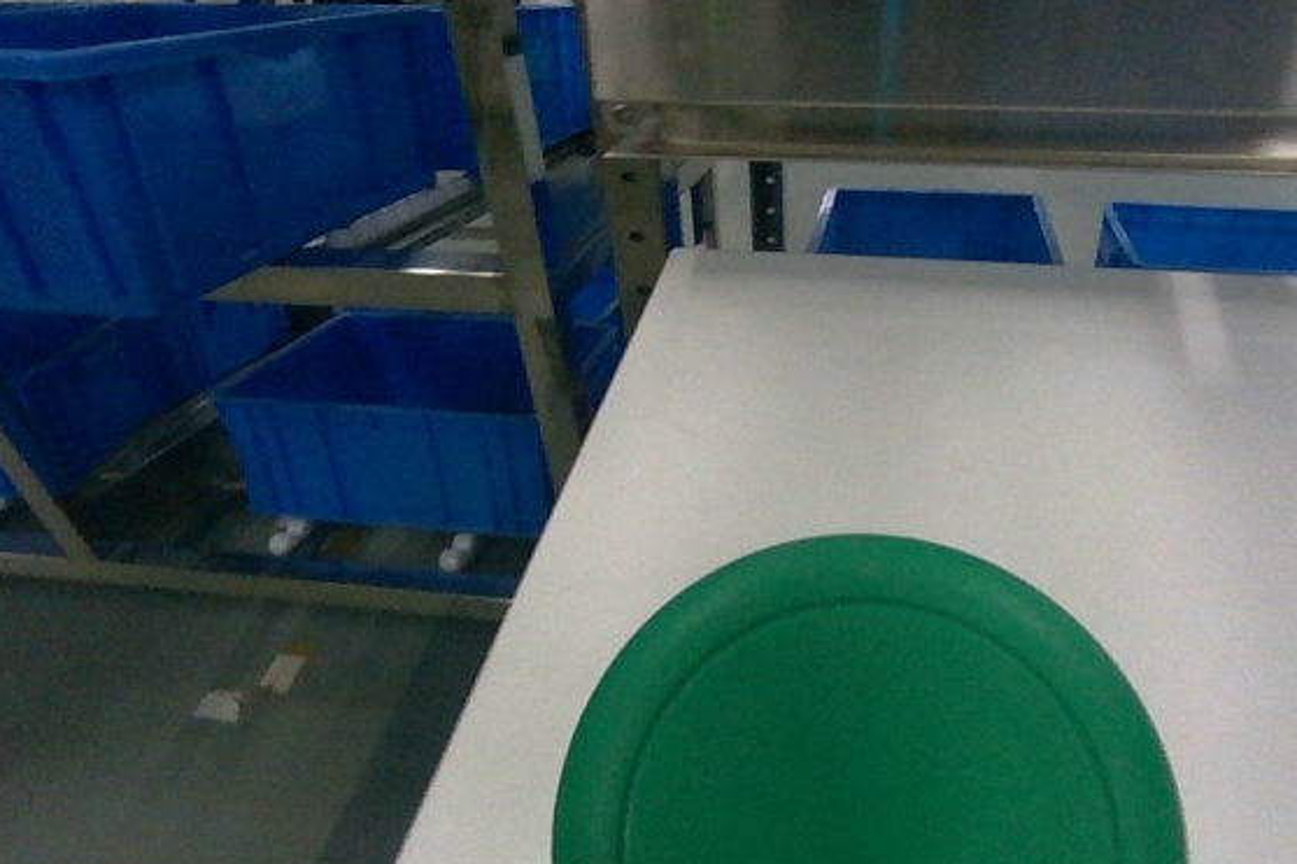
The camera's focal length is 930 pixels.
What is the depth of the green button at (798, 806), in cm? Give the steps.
True size ~ 4.4 cm
Endpoints: (555, 806), (1179, 806)
Size in the image = 1179 - 555 = 624 px
Depth = focal length * true size / size in the image = 930 * 4.4 / 624 = 6.6 cm
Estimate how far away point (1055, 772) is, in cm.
6.1
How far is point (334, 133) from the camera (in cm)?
85.3
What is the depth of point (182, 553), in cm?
118.1
